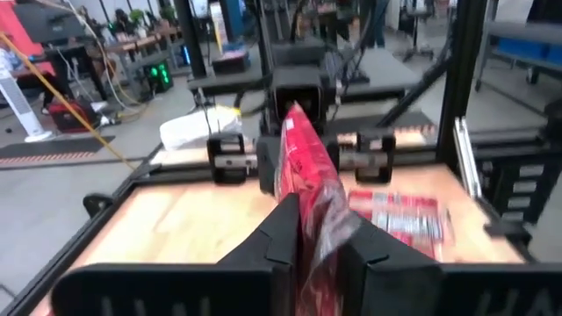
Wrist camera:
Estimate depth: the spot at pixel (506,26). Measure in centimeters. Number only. 274.5
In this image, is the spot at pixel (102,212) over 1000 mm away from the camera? No.
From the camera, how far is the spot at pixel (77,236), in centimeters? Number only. 53.8
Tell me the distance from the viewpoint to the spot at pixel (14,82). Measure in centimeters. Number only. 357.7
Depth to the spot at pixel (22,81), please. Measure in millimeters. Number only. 3967
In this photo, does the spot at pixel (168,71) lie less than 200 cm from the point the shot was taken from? No.
